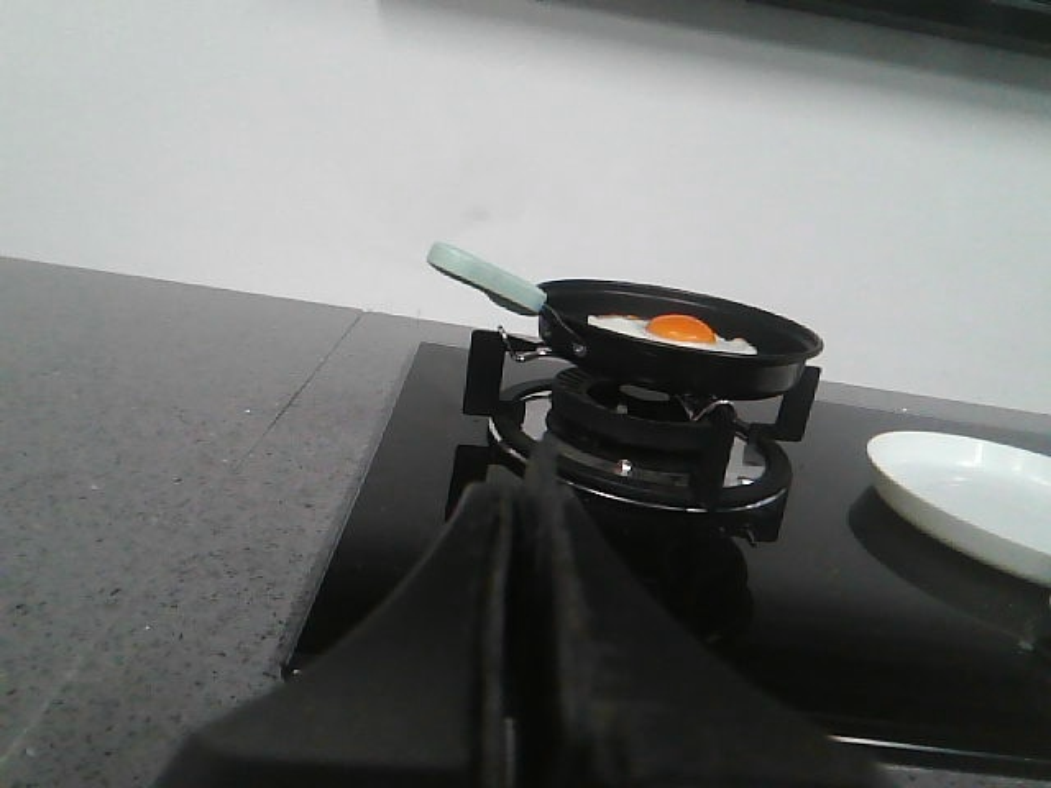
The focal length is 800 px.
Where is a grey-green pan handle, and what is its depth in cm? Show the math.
Location: (516, 294)
Opposite edges: (429, 251), (541, 307)
Size in pixels = √((541 − 429)² + (307 − 251)²) = 125 px
Real size ≈ 6.2 cm
Depth = focal length × real size ÷ size in pixels = 800 × 6.2 ÷ 125 = 39.7 cm
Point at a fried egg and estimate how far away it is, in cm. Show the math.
Location: (669, 329)
Opposite edges: (588, 315), (746, 340)
Size in pixels = √((746 − 588)² + (340 − 315)²) = 160 px
Real size ≈ 10.0 cm
Depth = focal length × real size ÷ size in pixels = 800 × 10.0 ÷ 160 = 50.0 cm
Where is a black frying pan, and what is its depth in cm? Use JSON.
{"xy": [647, 361], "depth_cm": 38.9}
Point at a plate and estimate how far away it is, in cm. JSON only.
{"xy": [976, 493], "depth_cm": 49.7}
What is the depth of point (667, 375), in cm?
38.9
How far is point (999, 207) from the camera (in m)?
0.718
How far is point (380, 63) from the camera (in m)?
0.672
